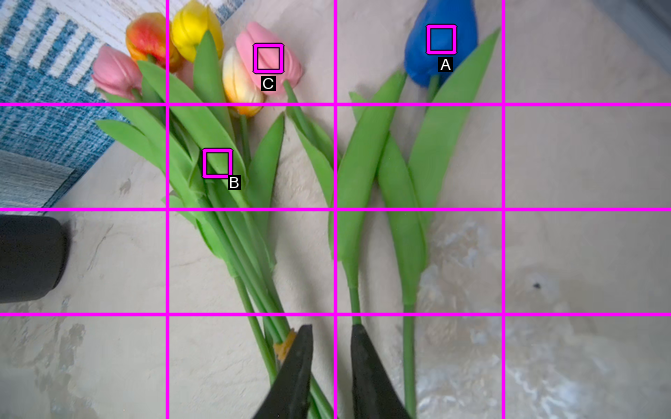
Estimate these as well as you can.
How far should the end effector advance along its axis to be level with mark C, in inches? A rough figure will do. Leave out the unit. 5
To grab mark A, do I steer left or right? right
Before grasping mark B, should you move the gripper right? No
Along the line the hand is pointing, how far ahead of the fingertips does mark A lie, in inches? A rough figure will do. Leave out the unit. 3
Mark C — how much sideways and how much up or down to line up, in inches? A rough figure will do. left 2, then up 4
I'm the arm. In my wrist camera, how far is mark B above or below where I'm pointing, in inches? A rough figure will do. up 2
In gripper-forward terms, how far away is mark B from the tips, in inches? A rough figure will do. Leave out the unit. 3
